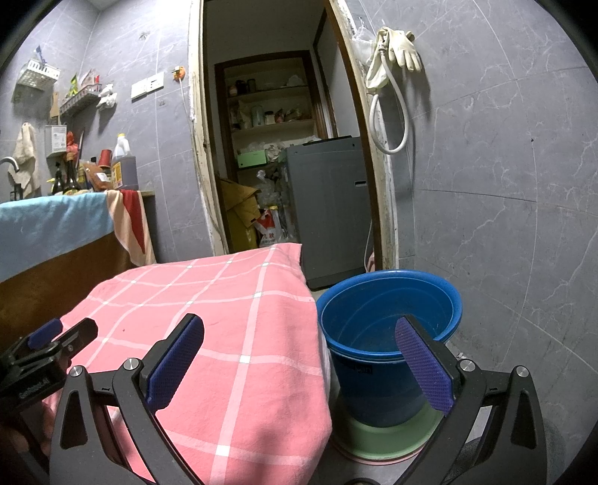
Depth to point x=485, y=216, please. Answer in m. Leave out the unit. 0.49
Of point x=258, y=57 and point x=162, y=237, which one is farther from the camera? point x=258, y=57
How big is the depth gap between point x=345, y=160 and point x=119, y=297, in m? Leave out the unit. 0.86
